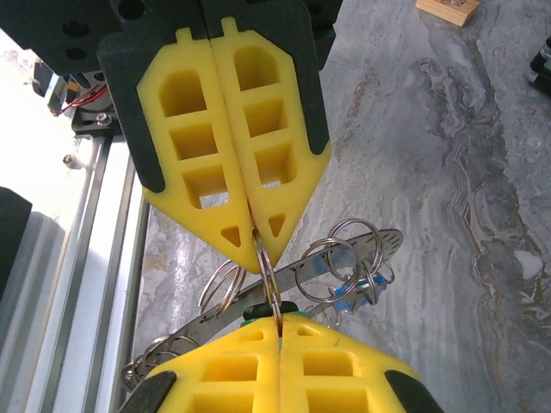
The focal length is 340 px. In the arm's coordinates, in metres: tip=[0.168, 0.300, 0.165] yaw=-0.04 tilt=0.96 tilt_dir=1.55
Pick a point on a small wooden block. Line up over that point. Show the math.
Small wooden block: pixel (456, 15)
Where the gripper would land: (286, 370)
Offset right in the picture ≈ 0.195 m
Offset up in the picture ≈ 0.344 m
Picture right, in the arm's axes = (cos(yaw), sin(yaw)) = (cos(-0.04), sin(-0.04)) = (0.999, -0.040)
Picture up, in the arm's axes = (-sin(yaw), cos(yaw)) = (0.040, 0.999)
Move = offset right × picture right + offset up × picture up = 0.195 × (0.999, -0.040) + 0.344 × (0.040, 0.999) = (0.209, 0.336) m
Goal = tip + move = (0.168, 0.300) + (0.209, 0.336) = (0.377, 0.636) m
Length of the move = √(0.209² + 0.336²) = 0.396 m
Lined up already (within 0.02 m)? 0.396 ≥ 0.02, so no
